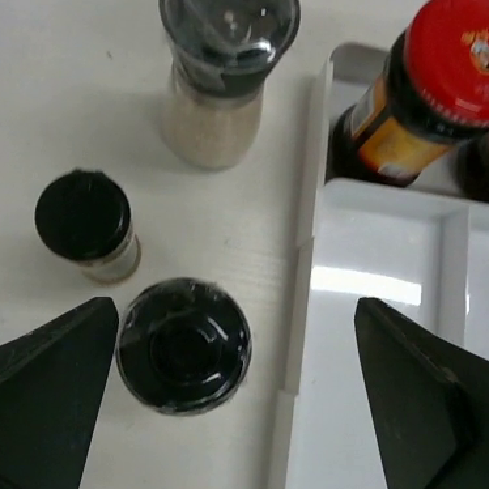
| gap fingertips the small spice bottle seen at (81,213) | 0.103 meters. |
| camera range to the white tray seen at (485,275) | 0.355 meters. |
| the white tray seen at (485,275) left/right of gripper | Right. |
